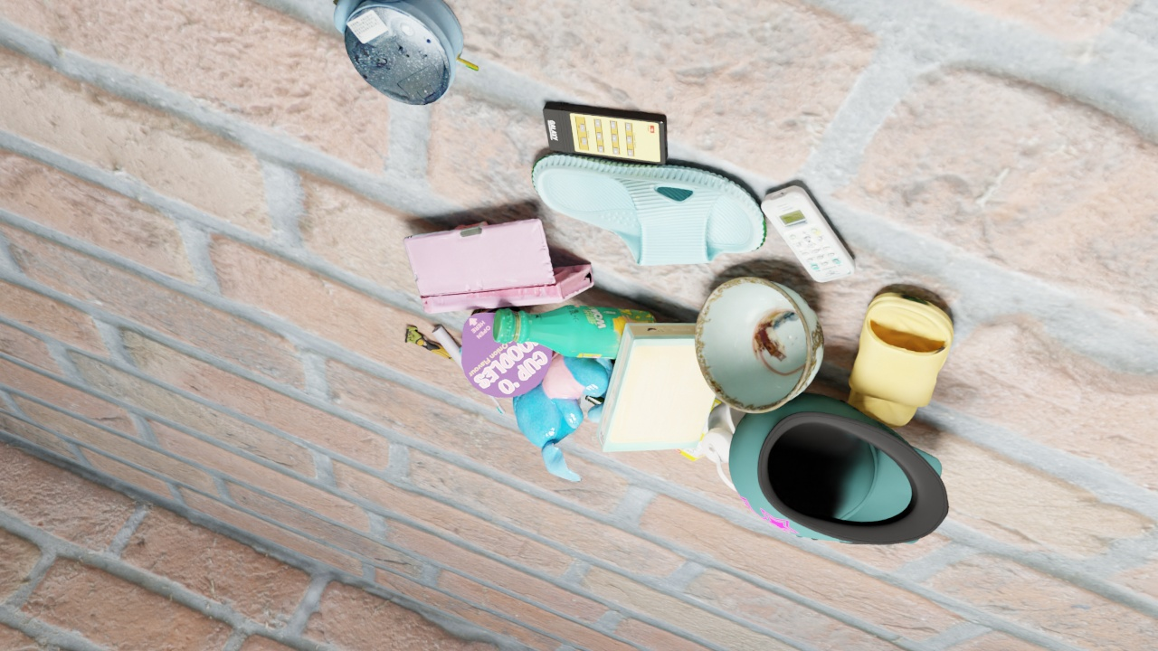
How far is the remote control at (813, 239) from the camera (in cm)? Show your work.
Opposite edges: (776, 190), (840, 278)
True size across the view ≈ 11.8 cm
Size in the image = √((840 - 776)² + (278 - 190)²) = 109 px
Focal length ≈ 830 px
Distance = focal length · true size / size in the image = 830 · 11.8 / 109 = 89.9 cm
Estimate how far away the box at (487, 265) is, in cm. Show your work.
Opposite edges: (415, 279), (590, 264)
True size across the view ≈ 23.2 cm
Size in the image = √((590 - 415)² + (279 - 264)²) = 176 px
Distance = focal length · true size / size in the image = 830 · 23.2 / 176 = 109.4 cm
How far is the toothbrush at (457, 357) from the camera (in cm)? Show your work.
Opposite edges: (432, 330), (505, 413)
True size across the view ≈ 18.0 cm
Size in the image = √((505 - 432)² + (413 - 330)²) = 111 px
Distance = focal length · true size / size in the image = 830 · 18.0 / 111 = 134.6 cm
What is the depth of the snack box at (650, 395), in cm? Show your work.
Opposite edges: (656, 322), (656, 450)
True size across the view ≈ 17.0 cm
Size in the image = 450 - 322 = 128 px
Distance = focal length · true size / size in the image = 830 · 17.0 / 128 = 110.2 cm
